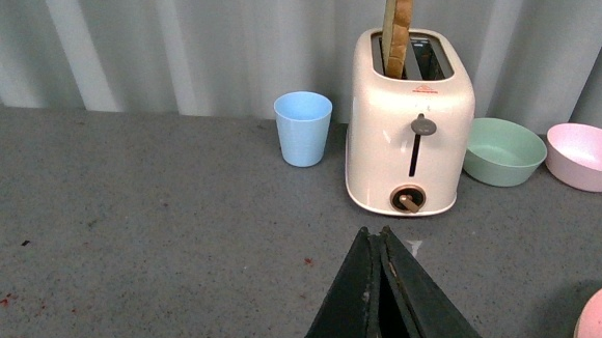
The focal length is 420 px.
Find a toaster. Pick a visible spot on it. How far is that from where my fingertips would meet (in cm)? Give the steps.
Where the fingertips would meet: pixel (368, 242), depth: about 10.2 cm
Toaster: pixel (410, 134), depth: about 42.7 cm
Forward = object depth - fingertip depth = 42.7 - 10.2 = 32.5 cm
Right of the fingertips: about 7.2 cm
Down from the fingertips: about -4.3 cm
Total distance = sqrt(forward^2 + right^2 + down^2) = sqrt(32.5^2 + 7.2^2 + (-4.3)^2) = 33.6 cm
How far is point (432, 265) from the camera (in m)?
0.45
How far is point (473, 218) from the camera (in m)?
0.52
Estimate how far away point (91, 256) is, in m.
0.44
